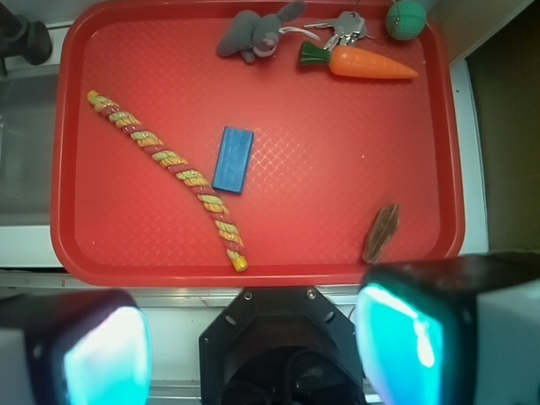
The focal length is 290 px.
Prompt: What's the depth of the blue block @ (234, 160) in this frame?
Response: Depth: 28.6 centimeters.

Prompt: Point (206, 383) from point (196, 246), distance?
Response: Around 12.8 centimeters, point to point.

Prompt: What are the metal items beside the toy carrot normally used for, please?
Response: They are keys, which are normally used for opening and closing locks.

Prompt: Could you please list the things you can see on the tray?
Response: I can see a grey plush animal, a bunch of keys, a green ball, a toy carrot, a twisted multicoloured stick, a blue block and a rough brown object.

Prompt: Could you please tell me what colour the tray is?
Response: The tray is red.

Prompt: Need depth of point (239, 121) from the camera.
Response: Close to 30.2 centimeters.

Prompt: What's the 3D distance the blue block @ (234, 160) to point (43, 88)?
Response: 22.7 centimeters

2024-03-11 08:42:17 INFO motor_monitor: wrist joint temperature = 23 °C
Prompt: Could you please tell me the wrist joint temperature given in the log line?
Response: 23 °C

